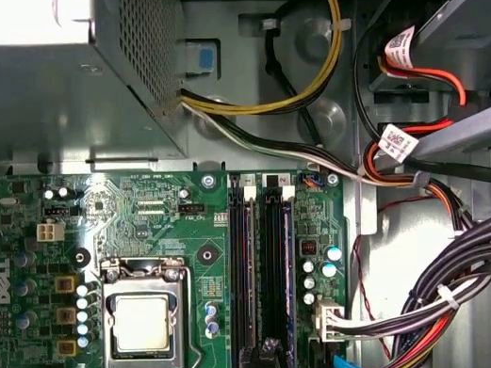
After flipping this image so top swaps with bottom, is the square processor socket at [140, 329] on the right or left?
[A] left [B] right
A
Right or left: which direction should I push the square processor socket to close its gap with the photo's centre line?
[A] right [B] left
A
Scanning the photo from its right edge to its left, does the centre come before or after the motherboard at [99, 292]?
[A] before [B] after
A
